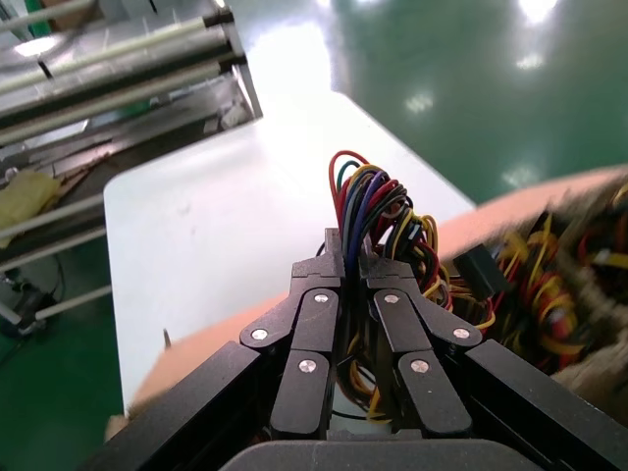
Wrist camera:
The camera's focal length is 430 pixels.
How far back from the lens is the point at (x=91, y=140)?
71.9 in
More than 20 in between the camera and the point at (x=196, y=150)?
yes
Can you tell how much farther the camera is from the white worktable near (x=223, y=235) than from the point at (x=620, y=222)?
19.5 in
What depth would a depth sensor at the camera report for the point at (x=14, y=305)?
72.1 in
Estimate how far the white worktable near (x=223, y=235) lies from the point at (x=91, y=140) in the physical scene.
54.4 in
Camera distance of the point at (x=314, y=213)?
29.9 in
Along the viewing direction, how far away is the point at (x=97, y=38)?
53.7 in
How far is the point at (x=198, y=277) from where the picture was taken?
27.9 in
